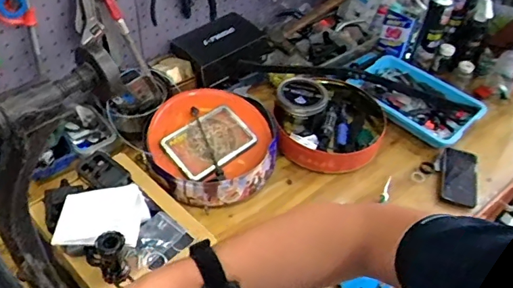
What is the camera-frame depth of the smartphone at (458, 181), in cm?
111.6
